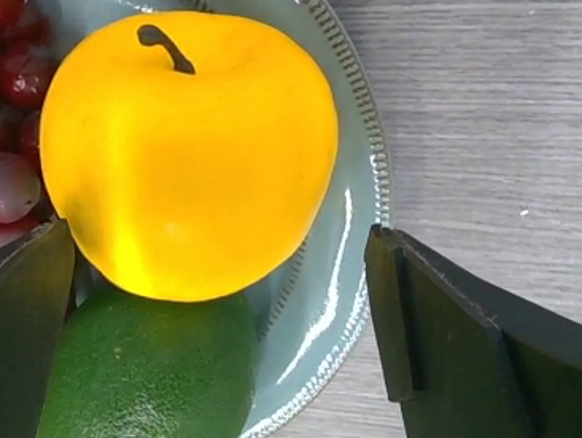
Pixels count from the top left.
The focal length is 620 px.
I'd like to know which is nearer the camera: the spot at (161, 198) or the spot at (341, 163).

spot at (161, 198)

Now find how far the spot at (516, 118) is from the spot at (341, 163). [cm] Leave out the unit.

5.8

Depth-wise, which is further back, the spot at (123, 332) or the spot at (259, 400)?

spot at (259, 400)

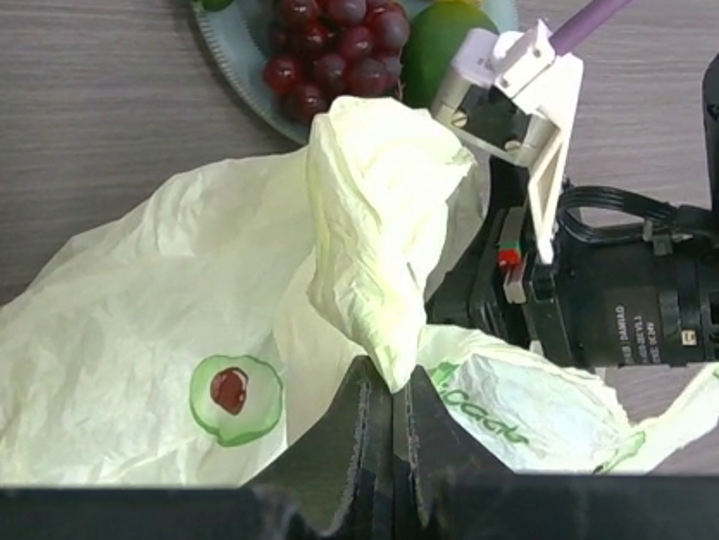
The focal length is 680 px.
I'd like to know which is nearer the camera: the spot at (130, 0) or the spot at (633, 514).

spot at (633, 514)

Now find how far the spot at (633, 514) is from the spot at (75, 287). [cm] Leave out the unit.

27.8

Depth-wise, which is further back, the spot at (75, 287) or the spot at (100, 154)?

spot at (100, 154)

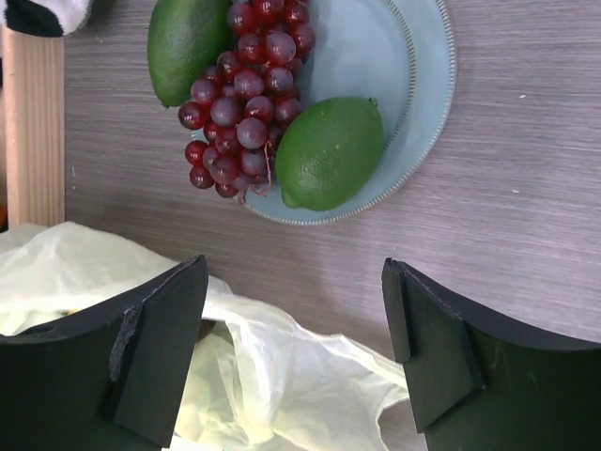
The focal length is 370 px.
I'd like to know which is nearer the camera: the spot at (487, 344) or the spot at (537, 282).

spot at (487, 344)

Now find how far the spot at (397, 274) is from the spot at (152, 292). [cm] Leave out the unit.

7.7

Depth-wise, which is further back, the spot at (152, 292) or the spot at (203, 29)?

spot at (203, 29)

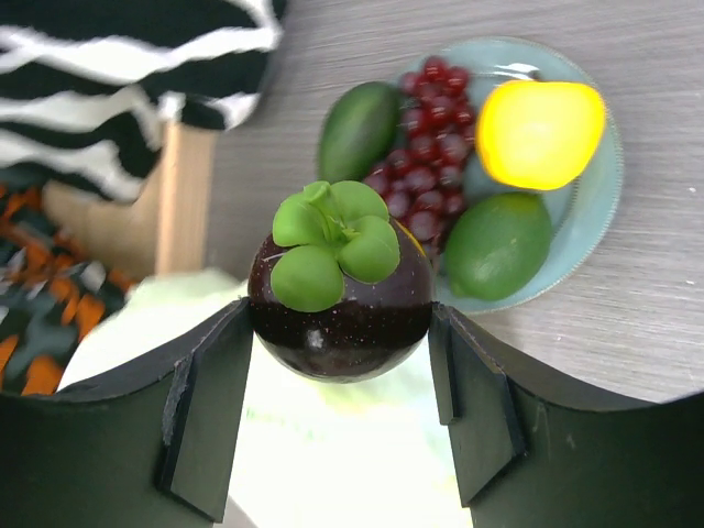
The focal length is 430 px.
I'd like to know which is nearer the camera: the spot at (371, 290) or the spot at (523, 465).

spot at (523, 465)

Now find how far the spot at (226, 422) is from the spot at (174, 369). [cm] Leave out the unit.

3.7

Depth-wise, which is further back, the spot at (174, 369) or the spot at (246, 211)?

spot at (246, 211)

